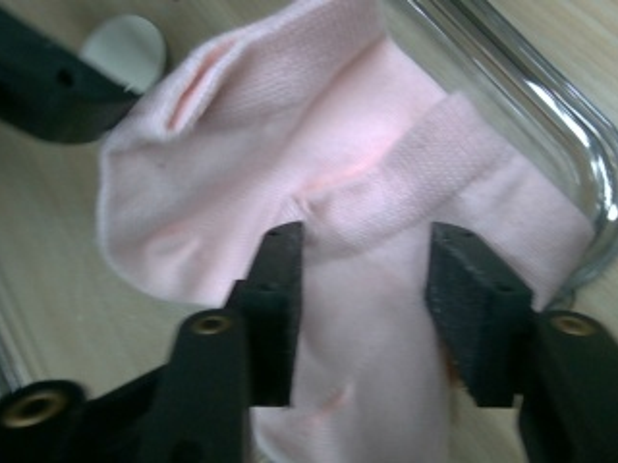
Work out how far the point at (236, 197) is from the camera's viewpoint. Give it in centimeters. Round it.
approx. 12 centimeters
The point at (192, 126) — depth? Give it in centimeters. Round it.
approx. 10 centimeters
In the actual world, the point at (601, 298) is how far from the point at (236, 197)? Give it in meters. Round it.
approx. 0.10 meters
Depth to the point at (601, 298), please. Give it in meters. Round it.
approx. 0.11 meters
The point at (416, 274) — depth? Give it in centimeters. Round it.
approx. 10 centimeters
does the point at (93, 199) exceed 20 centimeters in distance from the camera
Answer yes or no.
no
